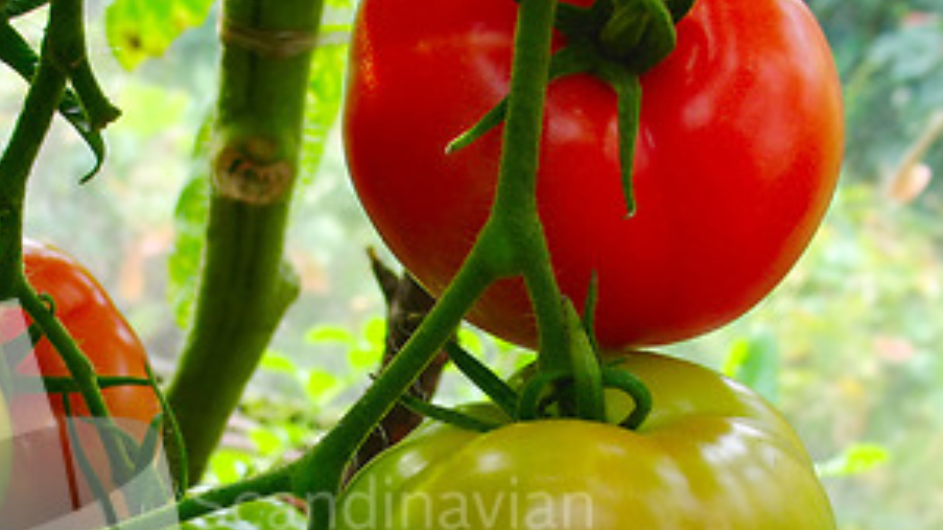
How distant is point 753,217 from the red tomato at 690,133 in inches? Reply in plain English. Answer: 0.7 inches or so.
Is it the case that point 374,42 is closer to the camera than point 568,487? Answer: no
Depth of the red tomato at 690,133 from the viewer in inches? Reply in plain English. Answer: About 14.1 inches.
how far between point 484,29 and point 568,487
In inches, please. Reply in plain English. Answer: About 3.5 inches apart.
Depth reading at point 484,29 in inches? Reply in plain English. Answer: Maybe 14.3 inches.
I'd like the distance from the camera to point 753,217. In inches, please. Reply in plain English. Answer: Looks like 14.1 inches.
